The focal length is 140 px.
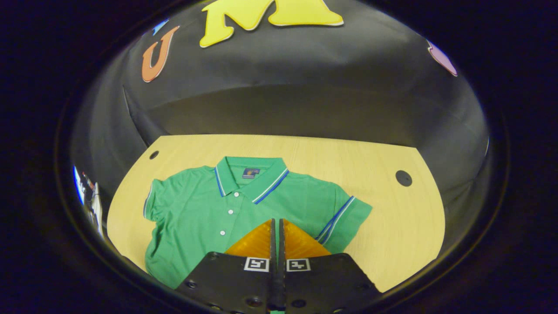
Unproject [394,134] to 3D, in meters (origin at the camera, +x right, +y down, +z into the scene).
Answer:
(0.338, -0.085, 0.301)

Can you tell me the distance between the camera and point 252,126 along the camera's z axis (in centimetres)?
39.5

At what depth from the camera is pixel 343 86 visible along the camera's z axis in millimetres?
232

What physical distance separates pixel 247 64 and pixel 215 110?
18.2cm

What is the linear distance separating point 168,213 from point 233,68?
1.317ft

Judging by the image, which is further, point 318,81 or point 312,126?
point 312,126

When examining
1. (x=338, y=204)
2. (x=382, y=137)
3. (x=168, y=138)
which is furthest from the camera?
(x=168, y=138)

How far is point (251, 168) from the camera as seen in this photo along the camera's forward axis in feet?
1.033

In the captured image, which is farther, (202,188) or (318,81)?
(202,188)

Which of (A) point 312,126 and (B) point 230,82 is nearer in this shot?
(B) point 230,82

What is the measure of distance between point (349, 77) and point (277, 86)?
15.8 cm

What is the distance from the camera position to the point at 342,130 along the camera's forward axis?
345 millimetres

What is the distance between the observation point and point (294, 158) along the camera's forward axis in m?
0.340

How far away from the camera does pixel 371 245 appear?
15.1 centimetres

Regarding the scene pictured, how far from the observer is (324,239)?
18.2 centimetres

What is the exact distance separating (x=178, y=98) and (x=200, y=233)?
1.463 ft

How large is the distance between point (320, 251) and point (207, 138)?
0.499 metres

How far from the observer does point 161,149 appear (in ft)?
1.393

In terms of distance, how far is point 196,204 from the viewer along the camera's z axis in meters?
0.245

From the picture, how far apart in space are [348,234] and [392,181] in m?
0.185

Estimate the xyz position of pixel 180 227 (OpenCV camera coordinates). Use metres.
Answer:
(-0.203, 0.155, 0.198)

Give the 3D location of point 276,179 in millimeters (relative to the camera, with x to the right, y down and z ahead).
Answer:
(-7, 43, 286)

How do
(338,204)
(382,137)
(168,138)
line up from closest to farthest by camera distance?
1. (338,204)
2. (382,137)
3. (168,138)
